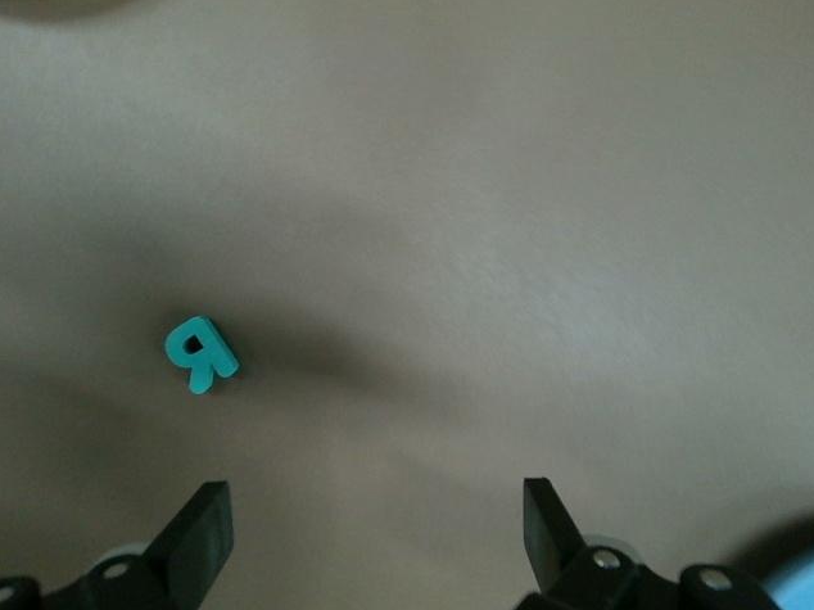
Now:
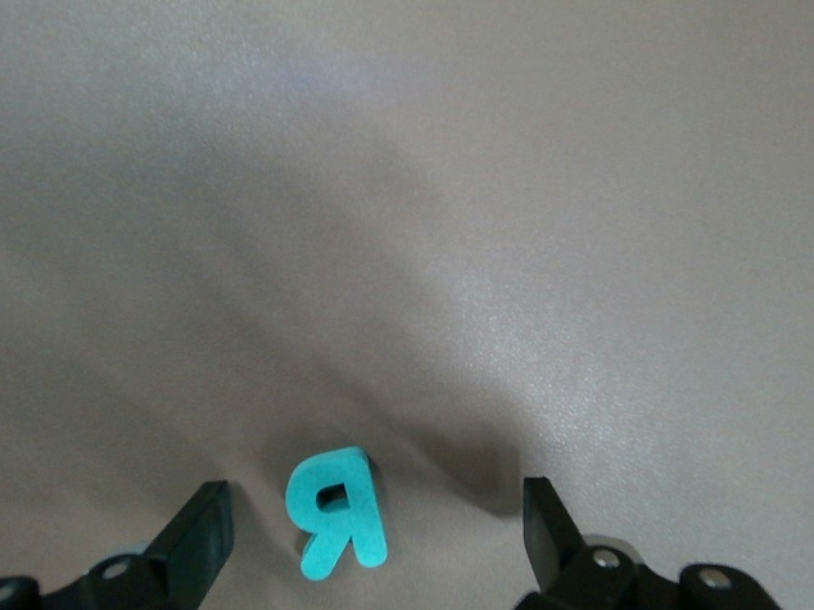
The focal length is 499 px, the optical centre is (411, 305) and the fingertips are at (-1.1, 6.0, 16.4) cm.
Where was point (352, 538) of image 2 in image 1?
[212, 364]
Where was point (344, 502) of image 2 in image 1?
[200, 345]
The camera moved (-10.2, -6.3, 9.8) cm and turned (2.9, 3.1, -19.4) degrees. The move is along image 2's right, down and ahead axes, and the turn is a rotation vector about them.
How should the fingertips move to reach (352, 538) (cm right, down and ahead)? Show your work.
Same point in image 1: (212, 364)
Lens distortion: small
With the camera's turn undone = (212, 364) rotated by (-2.9, -3.1, 19.4) degrees = (167, 315)
Disparity in y = 315 − 538 = -223 px
Pixels from centre = 315 − 305 = 10 px
Depth = (focal length × move down − pixels from centre × move ahead) ÷ disparity = (499 × (-6.3) − 10 × 9.8) ÷ (-223) = (-3143.7 − 98) ÷ (-223) = -3241.7 ÷ (-223) = 14.5 cm
Right of the camera = (x − centre x) × depth ÷ focal length = (352 − 411) × 14.5 ÷ 499 = -1.7 cm
Down from the camera = (y − centre y) × depth ÷ focal length = (538 − 305) × 14.5 ÷ 499 = 6.8 cm
From the fingertips = (right, down, depth) − fingertips = (-1.7, 6.8, 14.5) − (-1.1, 6.0, 16.4) = (-0.6, 0.8, -1.9) cm
Between the fingers? yes
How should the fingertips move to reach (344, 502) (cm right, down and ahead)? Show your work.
Same point in image 1: (200, 345)
Lens distortion: small
With the camera's turn undone = (200, 345) rotated by (-2.9, -3.1, 19.4) degrees = (162, 292)
Disparity in y = 292 − 502 = -210 px
Pixels from centre = 292 − 305 = -13 px
Depth = (focal length × move down − pixels from centre × move ahead) ÷ disparity = (499 × (-6.3) − (-13) × 9.8) ÷ (-210) = (-3143.7 − (-127.4)) ÷ (-210) = -3016.3 ÷ (-210) = 14.4 cm
Right of the camera = (x − centre x) × depth ÷ focal length = (344 − 411) × 14.4 ÷ 499 = -1.9 cm
Down from the camera = (y − centre y) × depth ÷ focal length = (502 − 305) × 14.4 ÷ 499 = 5.7 cm
From the fingertips = (right, down, depth) − fingertips = (-1.9, 5.7, 14.4) − (-1.1, 6.0, 16.4) = (-0.8, -0.3, -2.0) cm
Between the fingers? yes
